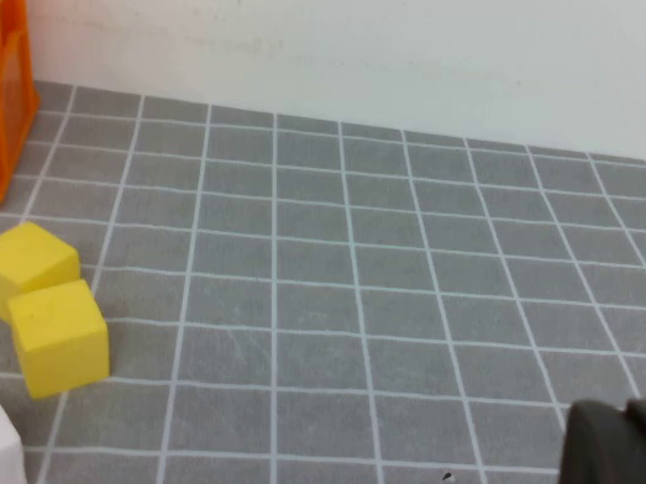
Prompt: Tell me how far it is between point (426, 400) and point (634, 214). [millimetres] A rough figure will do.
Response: 255 mm

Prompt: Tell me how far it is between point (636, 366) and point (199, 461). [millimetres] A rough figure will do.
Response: 249 mm

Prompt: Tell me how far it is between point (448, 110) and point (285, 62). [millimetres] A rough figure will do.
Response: 129 mm

